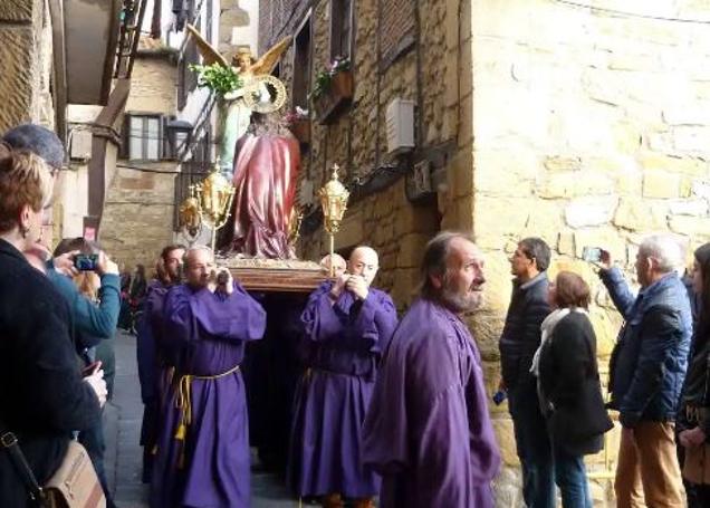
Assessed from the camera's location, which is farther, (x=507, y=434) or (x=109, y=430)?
(x=109, y=430)

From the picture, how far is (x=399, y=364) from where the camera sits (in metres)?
2.94

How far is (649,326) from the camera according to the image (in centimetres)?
443

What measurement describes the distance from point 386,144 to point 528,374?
3.57 metres

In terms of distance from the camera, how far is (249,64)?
6.87m

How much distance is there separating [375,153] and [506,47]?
254 centimetres

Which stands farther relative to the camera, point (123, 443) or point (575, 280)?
point (123, 443)

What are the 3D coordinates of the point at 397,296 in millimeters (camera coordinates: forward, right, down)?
(7809, 357, 352)

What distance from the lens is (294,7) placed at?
13.2 metres

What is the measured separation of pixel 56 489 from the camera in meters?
1.99

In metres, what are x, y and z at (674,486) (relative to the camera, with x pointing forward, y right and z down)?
(4.39, 1.49, 1.08)

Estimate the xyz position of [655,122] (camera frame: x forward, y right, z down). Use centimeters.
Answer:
(645, 206, -90)

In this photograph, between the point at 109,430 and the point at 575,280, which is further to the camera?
the point at 109,430

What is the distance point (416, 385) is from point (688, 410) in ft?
3.78

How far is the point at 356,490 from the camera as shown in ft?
17.3

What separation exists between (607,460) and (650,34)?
9.58 ft

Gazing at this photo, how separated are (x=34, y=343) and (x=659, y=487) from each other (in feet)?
11.0

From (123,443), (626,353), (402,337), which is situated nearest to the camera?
(402,337)

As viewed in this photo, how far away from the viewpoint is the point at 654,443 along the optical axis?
4.46 metres

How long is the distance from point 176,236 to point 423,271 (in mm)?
21222

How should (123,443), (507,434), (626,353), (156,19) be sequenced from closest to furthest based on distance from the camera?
(626,353)
(507,434)
(123,443)
(156,19)

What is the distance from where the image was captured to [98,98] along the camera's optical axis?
8.38 m

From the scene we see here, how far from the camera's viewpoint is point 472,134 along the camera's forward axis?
6.14m
